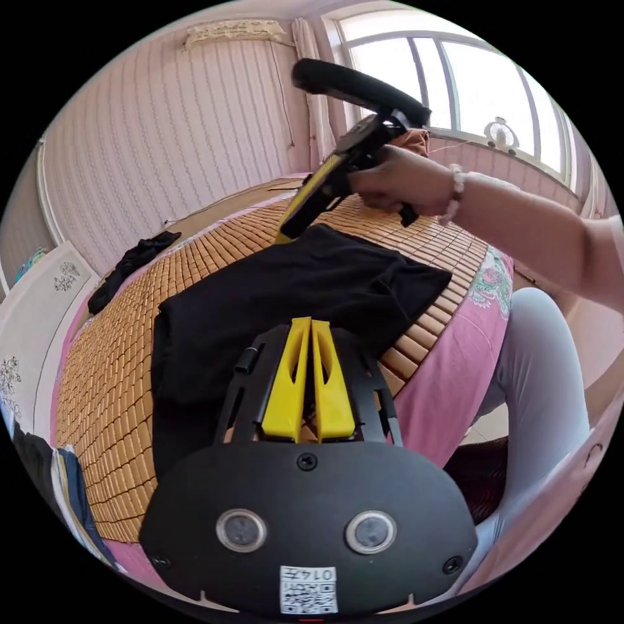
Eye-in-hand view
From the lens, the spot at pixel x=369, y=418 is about 2.5 inches away.
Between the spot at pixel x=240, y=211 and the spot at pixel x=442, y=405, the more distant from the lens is the spot at pixel x=240, y=211.
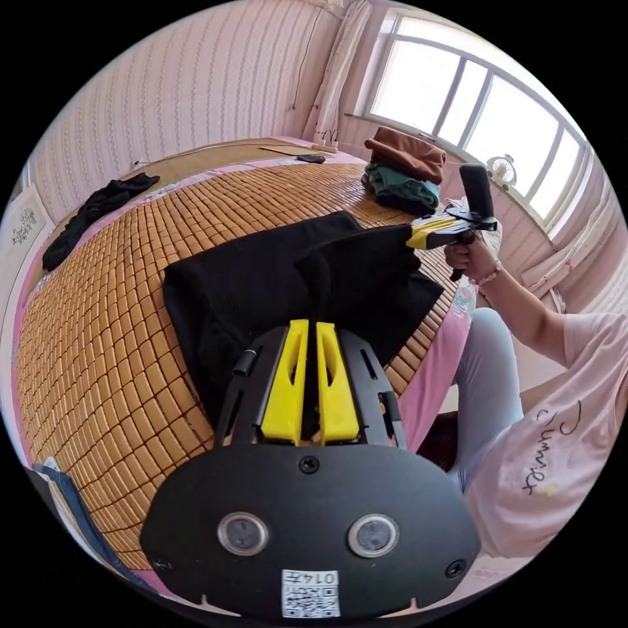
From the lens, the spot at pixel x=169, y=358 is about 8.1 inches away.
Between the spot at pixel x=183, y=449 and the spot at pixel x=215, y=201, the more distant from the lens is the spot at pixel x=215, y=201.
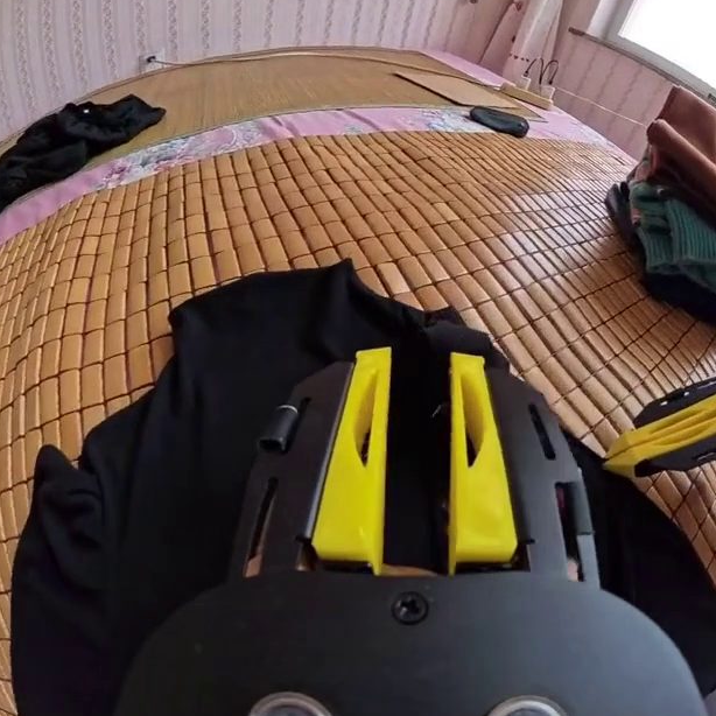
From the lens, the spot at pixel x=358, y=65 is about 35.1 inches away.
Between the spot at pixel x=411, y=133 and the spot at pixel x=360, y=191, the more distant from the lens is the spot at pixel x=411, y=133.
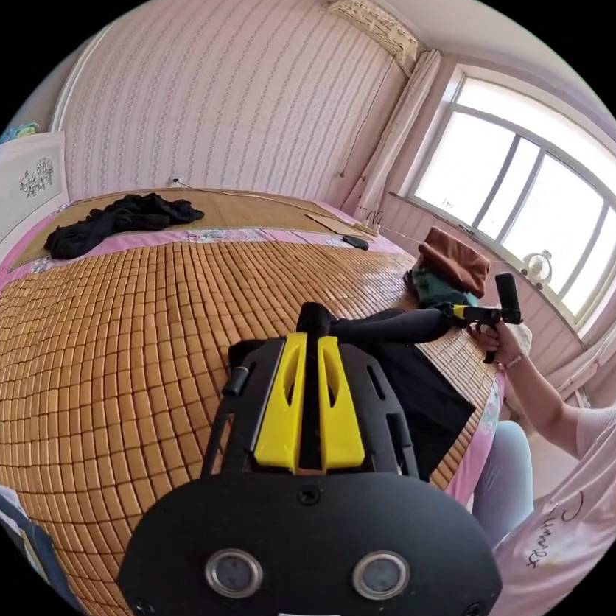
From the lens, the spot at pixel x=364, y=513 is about 1.4 inches away.
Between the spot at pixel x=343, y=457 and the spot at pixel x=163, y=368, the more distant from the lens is the spot at pixel x=163, y=368.
